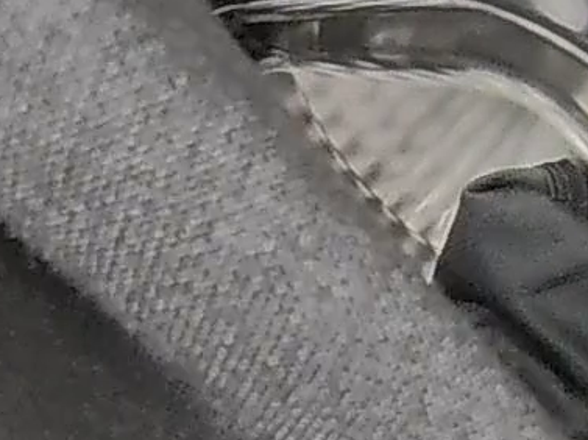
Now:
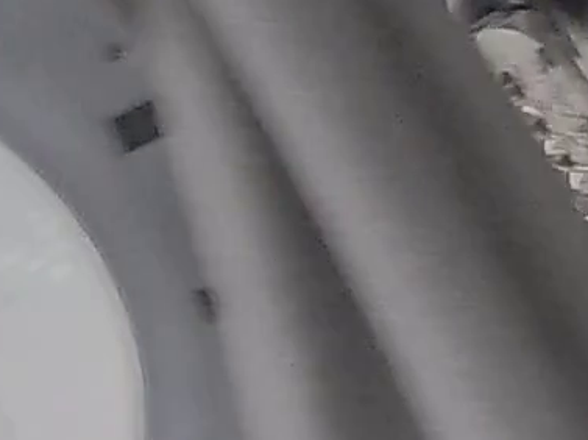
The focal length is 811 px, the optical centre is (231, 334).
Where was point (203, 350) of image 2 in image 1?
out of view
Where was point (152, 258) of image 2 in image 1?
out of view
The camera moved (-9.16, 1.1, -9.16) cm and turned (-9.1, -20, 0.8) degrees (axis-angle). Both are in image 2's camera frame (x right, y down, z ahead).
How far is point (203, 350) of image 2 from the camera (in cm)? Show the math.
Match in image 1: out of view, so can't triangulate
Estimated depth ≈ 33.6 cm
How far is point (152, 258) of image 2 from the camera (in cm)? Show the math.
Match in image 1: out of view, so can't triangulate
Estimated depth ≈ 31.9 cm
